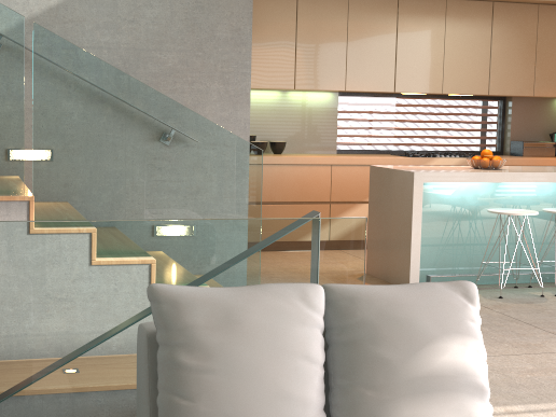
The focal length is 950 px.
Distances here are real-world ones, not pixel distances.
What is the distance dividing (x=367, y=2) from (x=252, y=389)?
291 inches

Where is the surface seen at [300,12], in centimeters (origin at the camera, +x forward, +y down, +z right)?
(909, -187, 21)

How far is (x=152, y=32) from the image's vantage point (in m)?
6.40

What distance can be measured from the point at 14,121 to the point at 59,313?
2.20 meters

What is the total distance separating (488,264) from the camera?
761 cm

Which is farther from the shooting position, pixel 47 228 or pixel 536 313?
pixel 536 313

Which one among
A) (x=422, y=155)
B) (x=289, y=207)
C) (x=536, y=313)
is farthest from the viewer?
(x=422, y=155)

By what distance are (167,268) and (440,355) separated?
944 millimetres

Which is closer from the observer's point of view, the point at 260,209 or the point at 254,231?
the point at 254,231

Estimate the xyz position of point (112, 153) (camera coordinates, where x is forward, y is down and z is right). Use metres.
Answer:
(5.08, -0.30, -0.89)

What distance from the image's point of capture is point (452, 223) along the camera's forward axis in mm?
7469

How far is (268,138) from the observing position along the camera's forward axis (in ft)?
31.3

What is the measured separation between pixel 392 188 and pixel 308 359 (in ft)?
16.7

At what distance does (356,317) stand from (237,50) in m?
4.29

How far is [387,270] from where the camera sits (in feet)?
24.9

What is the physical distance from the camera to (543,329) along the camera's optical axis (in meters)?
6.09

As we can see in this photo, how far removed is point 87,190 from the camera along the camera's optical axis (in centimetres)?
506

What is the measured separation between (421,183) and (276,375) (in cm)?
489

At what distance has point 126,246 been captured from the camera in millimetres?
3012

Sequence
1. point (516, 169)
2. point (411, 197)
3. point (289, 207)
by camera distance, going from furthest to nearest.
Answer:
1. point (289, 207)
2. point (516, 169)
3. point (411, 197)

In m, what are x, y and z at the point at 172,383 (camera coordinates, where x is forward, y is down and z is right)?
(2.38, 0.44, -0.26)

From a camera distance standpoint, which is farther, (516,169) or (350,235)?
(516,169)

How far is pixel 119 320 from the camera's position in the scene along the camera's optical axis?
303 centimetres
